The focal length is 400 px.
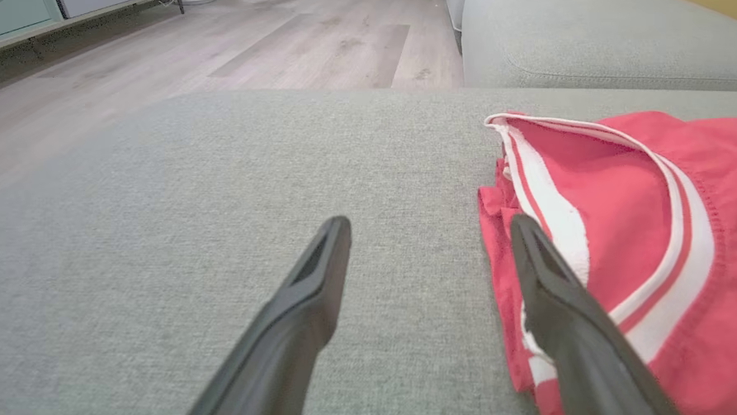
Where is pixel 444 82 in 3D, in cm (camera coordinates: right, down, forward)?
(28.1, -46.4, 145.8)

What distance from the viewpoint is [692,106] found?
1.024 feet

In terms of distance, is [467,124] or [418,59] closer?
[467,124]

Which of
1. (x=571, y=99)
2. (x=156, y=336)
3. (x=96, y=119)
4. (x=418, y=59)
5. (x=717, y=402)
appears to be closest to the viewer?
(x=717, y=402)

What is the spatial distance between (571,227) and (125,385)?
0.188 metres

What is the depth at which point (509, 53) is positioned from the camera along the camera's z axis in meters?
0.621

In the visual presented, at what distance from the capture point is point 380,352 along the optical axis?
16.4cm

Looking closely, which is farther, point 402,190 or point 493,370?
point 402,190

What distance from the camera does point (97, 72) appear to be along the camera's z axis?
5.700ft

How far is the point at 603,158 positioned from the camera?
0.189 meters

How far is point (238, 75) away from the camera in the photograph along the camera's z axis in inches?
63.79

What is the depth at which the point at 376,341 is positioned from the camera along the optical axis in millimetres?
168

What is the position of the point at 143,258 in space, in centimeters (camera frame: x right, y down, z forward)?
(-11.5, 2.6, 22.4)

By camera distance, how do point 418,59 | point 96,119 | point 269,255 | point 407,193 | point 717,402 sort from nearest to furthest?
point 717,402
point 269,255
point 407,193
point 96,119
point 418,59

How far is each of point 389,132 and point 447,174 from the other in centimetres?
7.5

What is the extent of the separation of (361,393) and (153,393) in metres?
0.080

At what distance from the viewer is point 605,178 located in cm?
17.5

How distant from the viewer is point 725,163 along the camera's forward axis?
162 millimetres

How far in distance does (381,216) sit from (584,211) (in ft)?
0.350

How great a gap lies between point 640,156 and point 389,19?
2.408m

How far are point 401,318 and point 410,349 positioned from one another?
0.048 ft

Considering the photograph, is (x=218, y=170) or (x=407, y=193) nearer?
(x=407, y=193)

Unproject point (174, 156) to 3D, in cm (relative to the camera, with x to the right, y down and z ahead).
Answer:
(-14.0, -3.8, 31.6)
